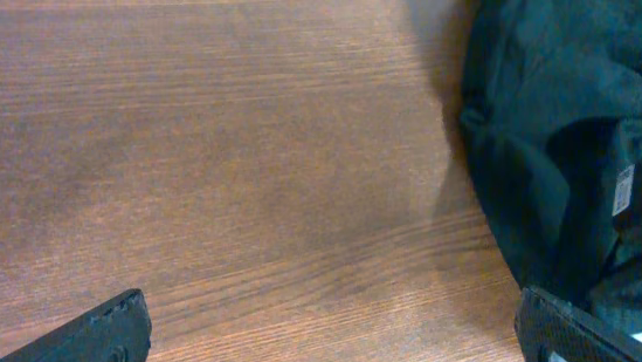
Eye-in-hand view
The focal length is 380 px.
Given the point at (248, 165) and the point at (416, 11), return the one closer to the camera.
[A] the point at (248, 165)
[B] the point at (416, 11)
A
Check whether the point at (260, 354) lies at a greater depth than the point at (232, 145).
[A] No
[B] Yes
A
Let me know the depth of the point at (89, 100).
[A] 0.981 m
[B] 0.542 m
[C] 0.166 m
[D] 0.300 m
D
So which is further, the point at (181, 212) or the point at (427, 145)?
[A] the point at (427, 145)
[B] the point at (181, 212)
A
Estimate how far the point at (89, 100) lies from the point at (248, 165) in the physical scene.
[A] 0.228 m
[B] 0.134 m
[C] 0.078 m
B
